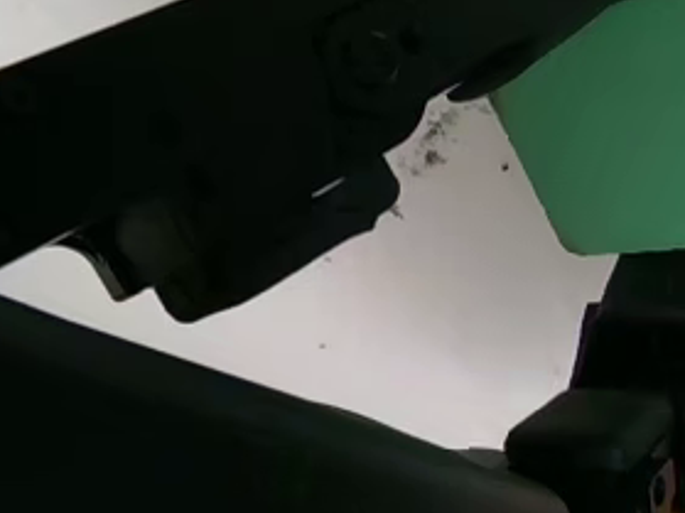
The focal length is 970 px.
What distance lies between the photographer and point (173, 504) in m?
0.063

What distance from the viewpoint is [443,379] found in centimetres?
35.9

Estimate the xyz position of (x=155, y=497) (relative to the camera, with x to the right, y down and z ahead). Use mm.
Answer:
(-11, 15, 62)

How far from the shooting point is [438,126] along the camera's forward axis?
0.250m

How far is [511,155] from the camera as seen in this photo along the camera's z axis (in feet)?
0.807

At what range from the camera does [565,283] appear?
0.279 metres

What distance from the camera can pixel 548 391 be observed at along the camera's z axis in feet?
1.088

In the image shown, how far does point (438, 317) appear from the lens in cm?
32.6

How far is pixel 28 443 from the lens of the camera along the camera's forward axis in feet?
0.189

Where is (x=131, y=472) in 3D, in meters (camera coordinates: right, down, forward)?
(-0.013, 0.013, 0.061)

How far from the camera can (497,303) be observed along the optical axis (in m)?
0.303
